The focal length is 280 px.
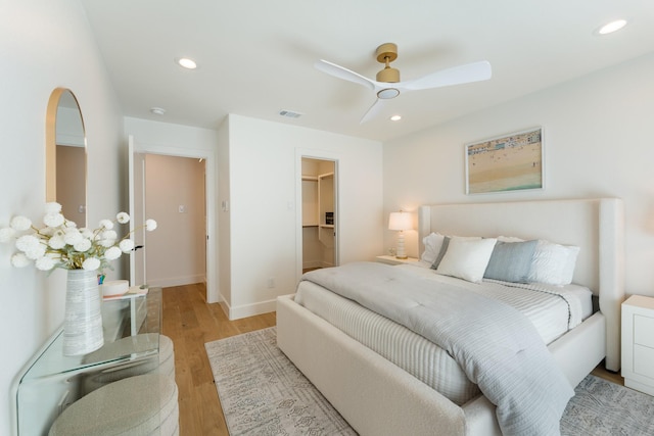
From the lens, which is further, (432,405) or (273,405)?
(273,405)

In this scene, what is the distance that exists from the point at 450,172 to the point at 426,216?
24.6 inches

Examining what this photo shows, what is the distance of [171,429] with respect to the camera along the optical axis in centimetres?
121

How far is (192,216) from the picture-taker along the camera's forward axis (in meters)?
4.74

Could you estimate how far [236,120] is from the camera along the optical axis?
3.22 metres

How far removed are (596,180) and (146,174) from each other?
5515 millimetres

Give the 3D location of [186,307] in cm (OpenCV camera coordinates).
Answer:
(-181, 116, 360)

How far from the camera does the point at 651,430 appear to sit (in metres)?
1.55

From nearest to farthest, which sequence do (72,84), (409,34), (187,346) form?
(72,84)
(409,34)
(187,346)

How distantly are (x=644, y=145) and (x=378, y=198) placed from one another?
283 cm

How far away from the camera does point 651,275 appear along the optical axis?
2.11 m

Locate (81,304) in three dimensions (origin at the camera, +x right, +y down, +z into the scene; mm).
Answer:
(-858, 303, 976)

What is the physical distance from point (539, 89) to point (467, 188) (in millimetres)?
1137

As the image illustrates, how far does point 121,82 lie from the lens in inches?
94.8

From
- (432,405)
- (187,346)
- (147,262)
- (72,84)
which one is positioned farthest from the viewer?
(147,262)

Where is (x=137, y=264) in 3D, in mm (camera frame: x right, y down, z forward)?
(-2005, 497, 2957)

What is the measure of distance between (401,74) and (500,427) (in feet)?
7.73

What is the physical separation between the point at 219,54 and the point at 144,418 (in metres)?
2.17

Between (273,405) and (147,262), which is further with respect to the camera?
(147,262)

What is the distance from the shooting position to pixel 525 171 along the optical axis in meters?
2.79

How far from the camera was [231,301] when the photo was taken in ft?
10.5

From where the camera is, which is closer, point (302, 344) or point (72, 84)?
point (72, 84)

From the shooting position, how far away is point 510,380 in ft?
3.83
